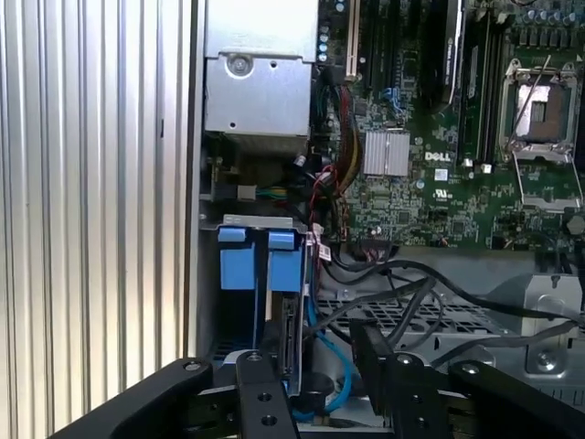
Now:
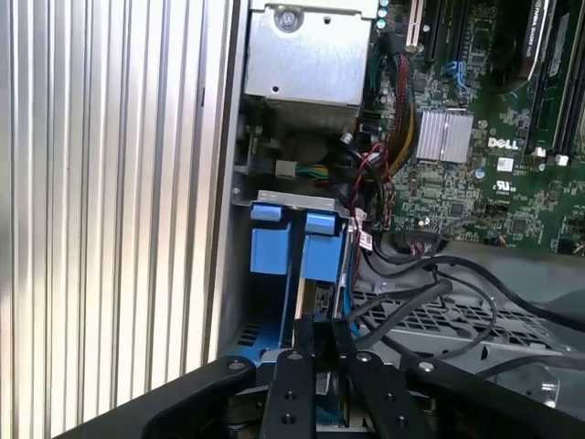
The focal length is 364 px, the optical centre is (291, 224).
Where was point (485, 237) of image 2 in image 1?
[431, 240]
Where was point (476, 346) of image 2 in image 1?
[429, 337]
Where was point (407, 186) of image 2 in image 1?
[358, 199]
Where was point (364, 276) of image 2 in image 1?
[326, 285]
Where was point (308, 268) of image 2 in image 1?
[273, 281]
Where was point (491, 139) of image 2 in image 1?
[427, 153]
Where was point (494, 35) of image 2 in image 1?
[421, 63]
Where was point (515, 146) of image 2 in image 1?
[447, 158]
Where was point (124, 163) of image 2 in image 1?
[87, 196]
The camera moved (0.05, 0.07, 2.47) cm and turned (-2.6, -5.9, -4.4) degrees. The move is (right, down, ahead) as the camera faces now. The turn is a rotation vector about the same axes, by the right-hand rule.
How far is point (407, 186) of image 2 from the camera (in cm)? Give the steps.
In image 1: (358, 199)
Lens distortion: small
With the camera's turn undone = (358, 199) rotated by (2.6, 5.9, 4.4) degrees = (400, 188)
Disparity in x = 400 - 407 = -7 px, too small to triangulate
Depth by eye: about 33.4 cm
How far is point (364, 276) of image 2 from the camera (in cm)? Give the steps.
In image 1: (326, 285)
Lens distortion: small
With the camera's turn undone = (326, 285) rotated by (2.6, 5.9, 4.4) degrees = (360, 273)
Disparity in x = 360 - 364 = -4 px, too small to triangulate
Depth by eye: about 36.0 cm
